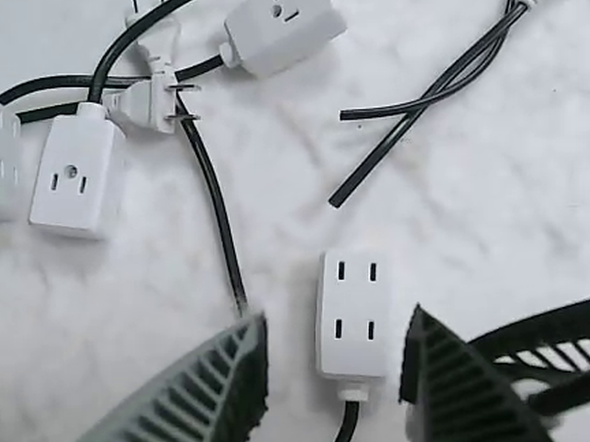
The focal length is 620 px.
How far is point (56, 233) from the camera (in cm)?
25.9
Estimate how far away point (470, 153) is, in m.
0.262
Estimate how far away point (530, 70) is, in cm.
27.0
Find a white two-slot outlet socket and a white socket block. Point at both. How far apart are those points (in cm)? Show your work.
White two-slot outlet socket: at (354, 277), depth ≈ 23.3 cm
White socket block: at (78, 186), depth ≈ 25.1 cm
Gap in the image plane ≈ 11.6 cm
Depth gap = 25.1 - 23.3 = 1.8 cm
Total distance = √(gap in the image plane² + depth gap²) = √(11.6² + 1.8²) = 11.7 cm
